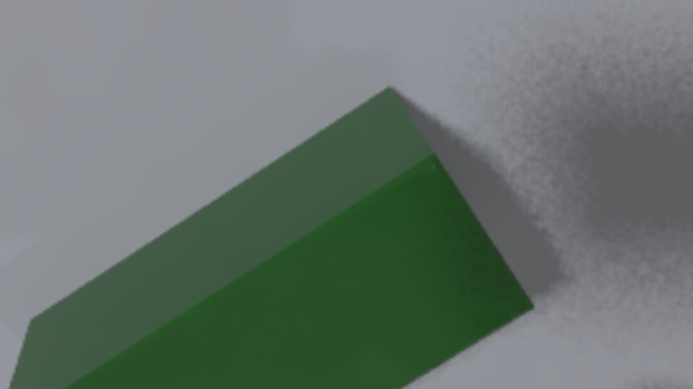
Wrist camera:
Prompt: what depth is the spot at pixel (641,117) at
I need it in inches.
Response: 7 inches from the camera.

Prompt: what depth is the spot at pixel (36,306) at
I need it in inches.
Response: Approximately 7 inches.

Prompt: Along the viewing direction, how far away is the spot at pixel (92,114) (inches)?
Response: Approximately 7 inches.

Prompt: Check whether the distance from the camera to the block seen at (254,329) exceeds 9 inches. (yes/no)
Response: no

